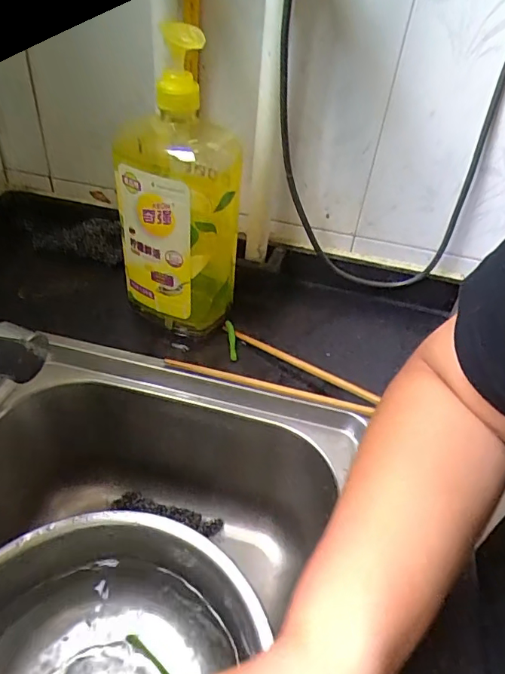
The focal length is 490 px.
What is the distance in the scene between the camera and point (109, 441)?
1.677 feet

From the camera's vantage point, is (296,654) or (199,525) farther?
(199,525)

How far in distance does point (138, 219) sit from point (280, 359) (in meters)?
0.20

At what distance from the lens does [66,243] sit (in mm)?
622

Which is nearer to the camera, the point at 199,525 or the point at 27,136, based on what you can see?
the point at 199,525

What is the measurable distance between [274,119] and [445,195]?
0.21 m

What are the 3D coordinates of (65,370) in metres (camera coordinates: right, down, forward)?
(-0.189, 0.034, 0.493)

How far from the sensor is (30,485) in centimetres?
50.4

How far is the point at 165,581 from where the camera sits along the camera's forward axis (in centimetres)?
47.0

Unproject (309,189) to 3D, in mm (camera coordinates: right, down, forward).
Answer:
(67, -172, 572)

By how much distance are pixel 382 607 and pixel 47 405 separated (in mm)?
373

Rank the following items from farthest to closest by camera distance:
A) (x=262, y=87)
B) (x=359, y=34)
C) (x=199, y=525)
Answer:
1. (x=199, y=525)
2. (x=262, y=87)
3. (x=359, y=34)

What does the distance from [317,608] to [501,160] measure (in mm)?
461

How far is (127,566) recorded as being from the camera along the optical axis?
0.48 metres

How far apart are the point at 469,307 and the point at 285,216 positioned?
35.8 cm

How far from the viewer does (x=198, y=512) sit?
546 mm

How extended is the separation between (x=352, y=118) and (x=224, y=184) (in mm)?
174

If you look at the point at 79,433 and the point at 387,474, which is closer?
the point at 387,474

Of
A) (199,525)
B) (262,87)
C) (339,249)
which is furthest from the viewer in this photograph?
(339,249)

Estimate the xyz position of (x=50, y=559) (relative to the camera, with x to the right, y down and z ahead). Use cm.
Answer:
(-19.2, 21.1, 46.3)

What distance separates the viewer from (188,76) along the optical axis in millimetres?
406

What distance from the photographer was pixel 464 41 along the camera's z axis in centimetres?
44.2

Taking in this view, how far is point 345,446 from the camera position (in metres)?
0.45
